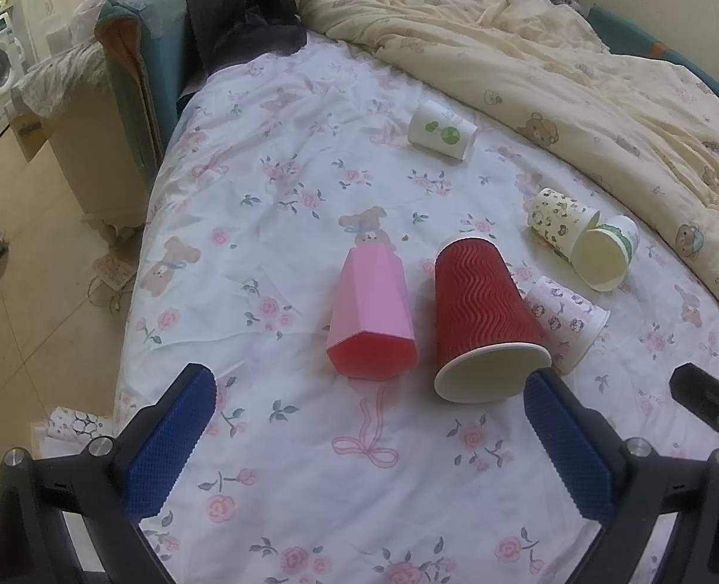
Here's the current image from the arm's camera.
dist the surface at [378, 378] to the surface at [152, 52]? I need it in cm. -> It comes to 45.7 centimeters.
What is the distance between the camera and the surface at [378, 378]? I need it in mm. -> I'd estimate 272 millimeters.
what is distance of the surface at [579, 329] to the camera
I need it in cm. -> About 25.1 centimeters from the camera.
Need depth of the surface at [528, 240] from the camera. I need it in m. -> The camera is 0.384 meters from the surface at [528, 240].
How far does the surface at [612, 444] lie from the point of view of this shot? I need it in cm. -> Depth: 6.6 centimeters.
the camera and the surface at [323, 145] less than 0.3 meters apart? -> no
